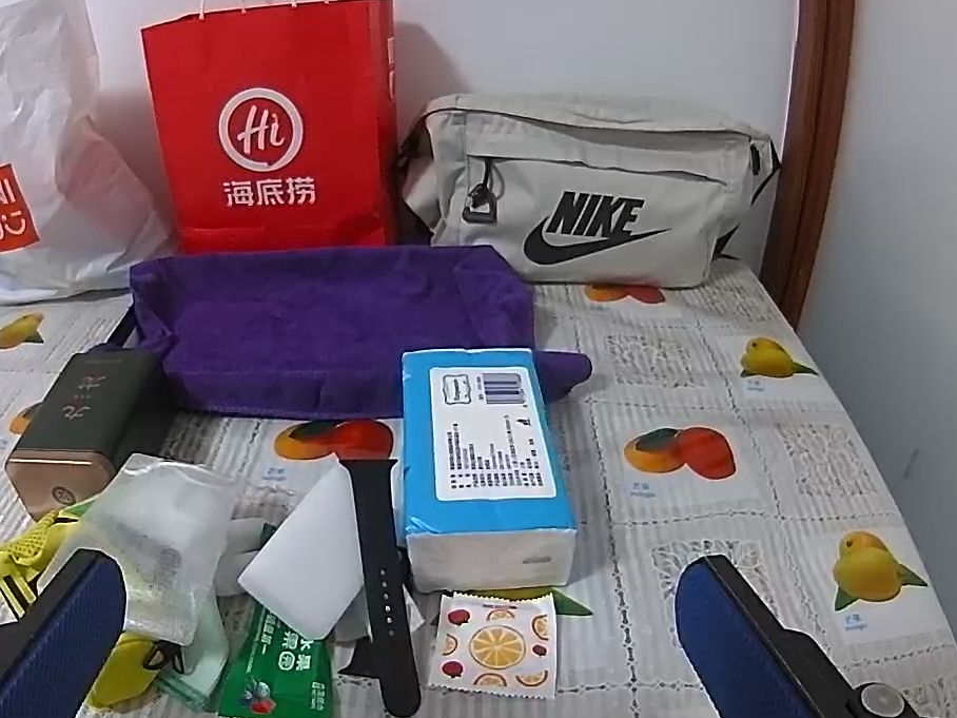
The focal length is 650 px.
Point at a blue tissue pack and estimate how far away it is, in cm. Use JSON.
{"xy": [490, 517], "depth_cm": 32.4}
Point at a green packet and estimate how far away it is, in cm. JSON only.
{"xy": [279, 683], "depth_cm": 29.8}
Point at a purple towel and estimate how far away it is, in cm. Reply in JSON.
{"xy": [291, 335], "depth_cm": 56.5}
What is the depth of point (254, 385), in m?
0.464
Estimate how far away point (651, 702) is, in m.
0.281
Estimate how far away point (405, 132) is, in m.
0.694
